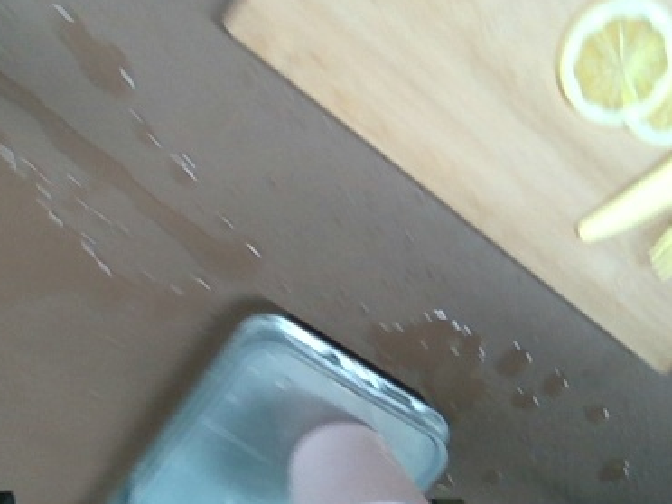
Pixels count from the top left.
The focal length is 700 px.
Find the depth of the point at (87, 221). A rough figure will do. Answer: ~37cm
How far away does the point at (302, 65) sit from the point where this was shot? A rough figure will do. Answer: ~35cm
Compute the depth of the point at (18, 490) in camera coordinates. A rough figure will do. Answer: ~42cm
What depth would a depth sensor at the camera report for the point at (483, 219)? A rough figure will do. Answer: ~39cm
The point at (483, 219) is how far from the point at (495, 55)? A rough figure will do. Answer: ~9cm
